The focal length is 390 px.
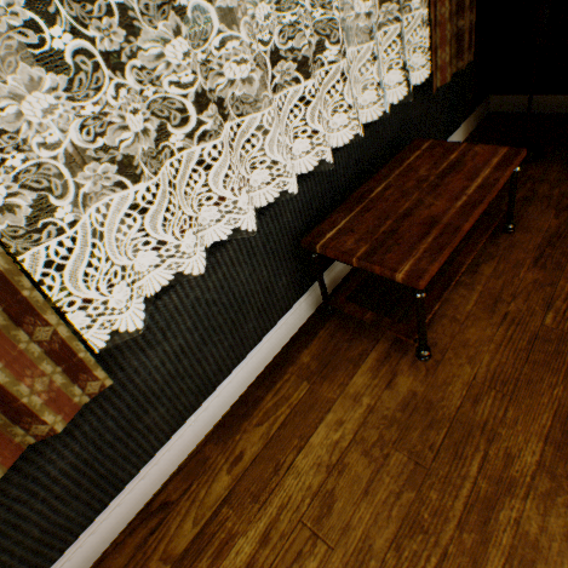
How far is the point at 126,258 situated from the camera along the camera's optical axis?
4.74 feet

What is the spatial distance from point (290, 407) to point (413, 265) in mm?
893

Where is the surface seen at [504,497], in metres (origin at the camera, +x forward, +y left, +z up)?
(1.47, -0.78, -0.75)

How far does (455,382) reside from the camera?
1.80 m

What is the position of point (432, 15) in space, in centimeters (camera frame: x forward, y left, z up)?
(216, -90, 162)

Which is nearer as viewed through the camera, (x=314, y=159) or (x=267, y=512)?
(x=267, y=512)

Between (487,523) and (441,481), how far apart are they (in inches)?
7.1

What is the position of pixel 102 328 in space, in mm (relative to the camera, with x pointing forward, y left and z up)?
(1459, 668, -156)

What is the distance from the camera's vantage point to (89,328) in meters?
1.43

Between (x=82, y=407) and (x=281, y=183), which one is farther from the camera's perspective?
(x=281, y=183)

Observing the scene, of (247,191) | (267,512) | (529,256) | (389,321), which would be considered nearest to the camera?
(267,512)

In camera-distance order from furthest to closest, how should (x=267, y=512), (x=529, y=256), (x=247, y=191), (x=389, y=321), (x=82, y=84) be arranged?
1. (x=82, y=84)
2. (x=529, y=256)
3. (x=389, y=321)
4. (x=247, y=191)
5. (x=267, y=512)

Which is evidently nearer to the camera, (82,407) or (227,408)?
(82,407)

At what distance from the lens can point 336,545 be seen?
150 centimetres

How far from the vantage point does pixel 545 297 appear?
1.99 m

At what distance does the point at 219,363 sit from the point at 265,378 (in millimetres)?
315

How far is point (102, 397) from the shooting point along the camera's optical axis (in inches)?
57.4

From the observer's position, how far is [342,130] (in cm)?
217

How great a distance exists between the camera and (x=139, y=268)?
1.50 metres

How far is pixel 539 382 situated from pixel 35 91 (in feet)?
7.05

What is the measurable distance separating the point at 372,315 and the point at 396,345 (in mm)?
194

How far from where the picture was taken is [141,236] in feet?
14.5

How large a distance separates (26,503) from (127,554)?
50 cm
